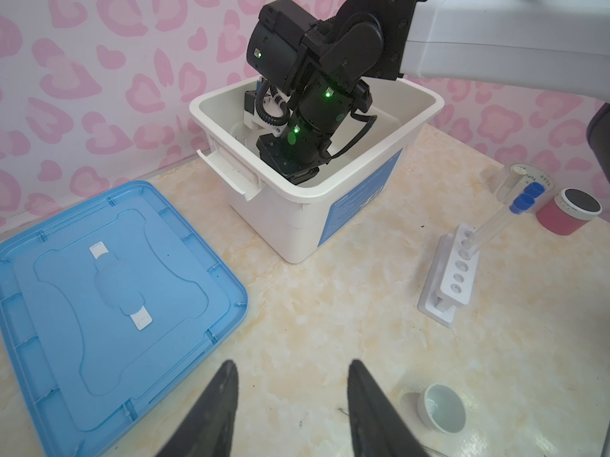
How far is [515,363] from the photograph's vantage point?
14.00 inches

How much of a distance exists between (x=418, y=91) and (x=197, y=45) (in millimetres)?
391

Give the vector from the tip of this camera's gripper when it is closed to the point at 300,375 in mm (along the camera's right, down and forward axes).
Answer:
(0, 119, 221)

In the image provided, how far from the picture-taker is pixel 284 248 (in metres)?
0.374

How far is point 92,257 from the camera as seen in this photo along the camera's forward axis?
36.9cm

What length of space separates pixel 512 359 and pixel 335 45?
0.421 metres

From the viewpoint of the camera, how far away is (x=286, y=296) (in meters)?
0.374

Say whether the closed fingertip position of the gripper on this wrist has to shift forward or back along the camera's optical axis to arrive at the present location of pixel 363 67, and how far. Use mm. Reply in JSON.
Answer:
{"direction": "forward", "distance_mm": 133}

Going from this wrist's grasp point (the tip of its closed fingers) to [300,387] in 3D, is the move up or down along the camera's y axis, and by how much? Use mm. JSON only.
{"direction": "down", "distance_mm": 128}

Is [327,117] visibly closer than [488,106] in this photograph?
Yes

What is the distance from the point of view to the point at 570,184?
0.606m

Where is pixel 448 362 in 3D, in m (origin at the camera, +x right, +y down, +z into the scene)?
(0.187, 0.164, 0.347)

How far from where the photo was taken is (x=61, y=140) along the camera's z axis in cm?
38.9

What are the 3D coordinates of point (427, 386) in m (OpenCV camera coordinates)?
(0.137, 0.166, 0.296)

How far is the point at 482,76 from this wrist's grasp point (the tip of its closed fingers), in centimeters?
24.9

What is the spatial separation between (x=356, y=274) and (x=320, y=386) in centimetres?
16.1

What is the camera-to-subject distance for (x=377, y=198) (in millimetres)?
516

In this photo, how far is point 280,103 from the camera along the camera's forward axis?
33.4cm

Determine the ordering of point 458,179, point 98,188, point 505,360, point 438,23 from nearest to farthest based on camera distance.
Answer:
point 438,23 < point 505,360 < point 98,188 < point 458,179

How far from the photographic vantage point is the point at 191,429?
62mm

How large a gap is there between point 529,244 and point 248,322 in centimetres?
50.8

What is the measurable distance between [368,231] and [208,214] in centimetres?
28.7

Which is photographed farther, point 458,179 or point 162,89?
point 458,179

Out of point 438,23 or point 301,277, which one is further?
point 301,277

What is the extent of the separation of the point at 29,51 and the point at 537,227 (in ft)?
2.811

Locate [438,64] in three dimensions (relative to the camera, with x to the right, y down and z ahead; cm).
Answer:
(10.8, -12.5, 21.6)

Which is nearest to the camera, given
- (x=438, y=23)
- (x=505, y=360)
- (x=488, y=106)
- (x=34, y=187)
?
(x=438, y=23)
